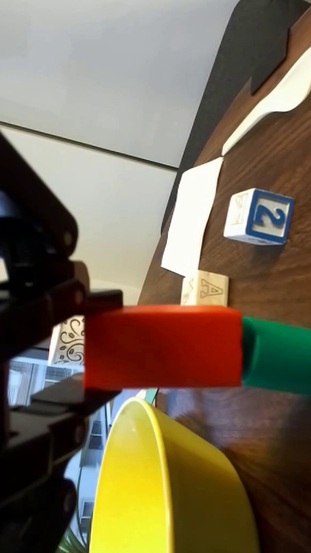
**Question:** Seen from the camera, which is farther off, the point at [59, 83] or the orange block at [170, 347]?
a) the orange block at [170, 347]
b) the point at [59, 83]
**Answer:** b

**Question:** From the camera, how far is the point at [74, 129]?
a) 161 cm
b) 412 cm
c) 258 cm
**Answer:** a

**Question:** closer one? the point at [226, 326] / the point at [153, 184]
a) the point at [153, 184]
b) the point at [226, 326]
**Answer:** b

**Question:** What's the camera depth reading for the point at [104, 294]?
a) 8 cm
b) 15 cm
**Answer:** b

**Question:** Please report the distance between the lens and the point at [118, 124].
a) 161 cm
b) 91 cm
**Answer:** a

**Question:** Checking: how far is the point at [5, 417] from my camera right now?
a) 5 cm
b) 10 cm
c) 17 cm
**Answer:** b

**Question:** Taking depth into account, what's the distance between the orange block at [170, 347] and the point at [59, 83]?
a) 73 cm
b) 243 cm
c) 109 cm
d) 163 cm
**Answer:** d

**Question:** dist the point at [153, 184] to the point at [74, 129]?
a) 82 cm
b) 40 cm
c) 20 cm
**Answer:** b

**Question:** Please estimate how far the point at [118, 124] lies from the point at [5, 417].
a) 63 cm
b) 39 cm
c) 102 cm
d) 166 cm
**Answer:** d

